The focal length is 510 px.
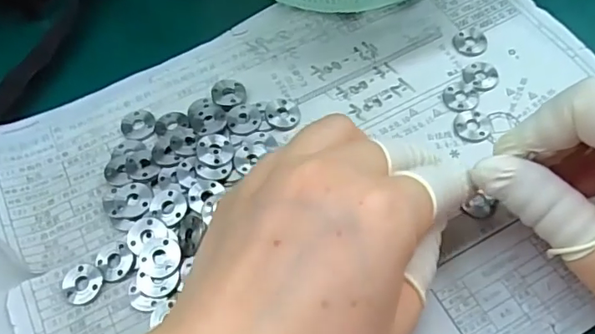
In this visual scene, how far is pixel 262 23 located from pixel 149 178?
109 millimetres

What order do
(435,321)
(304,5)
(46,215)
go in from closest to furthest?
1. (435,321)
2. (46,215)
3. (304,5)

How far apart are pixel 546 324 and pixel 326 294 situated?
11.1 centimetres

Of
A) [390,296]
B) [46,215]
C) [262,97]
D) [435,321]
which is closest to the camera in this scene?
[390,296]

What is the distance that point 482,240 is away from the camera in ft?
0.710

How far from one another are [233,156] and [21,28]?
0.155 meters

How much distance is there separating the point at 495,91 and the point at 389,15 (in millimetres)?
71

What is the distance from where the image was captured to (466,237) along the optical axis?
218 mm

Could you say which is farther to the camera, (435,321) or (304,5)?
(304,5)

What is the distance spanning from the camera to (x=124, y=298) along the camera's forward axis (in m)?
0.210

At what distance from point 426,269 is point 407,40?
140 mm

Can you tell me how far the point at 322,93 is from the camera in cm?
25.7

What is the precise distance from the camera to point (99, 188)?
0.234m

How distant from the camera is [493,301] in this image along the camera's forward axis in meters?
0.204

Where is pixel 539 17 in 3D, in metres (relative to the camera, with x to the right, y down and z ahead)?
(0.130, -0.080, 0.273)

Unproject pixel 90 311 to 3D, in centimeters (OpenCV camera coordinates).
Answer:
(-8.4, 5.9, 20.7)

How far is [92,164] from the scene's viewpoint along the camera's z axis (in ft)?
0.789

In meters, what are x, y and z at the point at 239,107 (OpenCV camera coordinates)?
(-0.028, -0.029, 0.249)

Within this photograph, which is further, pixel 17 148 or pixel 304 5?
pixel 304 5

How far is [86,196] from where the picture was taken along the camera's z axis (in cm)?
23.3

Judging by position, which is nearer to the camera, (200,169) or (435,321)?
(435,321)

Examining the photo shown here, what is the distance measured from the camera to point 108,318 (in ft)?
0.676
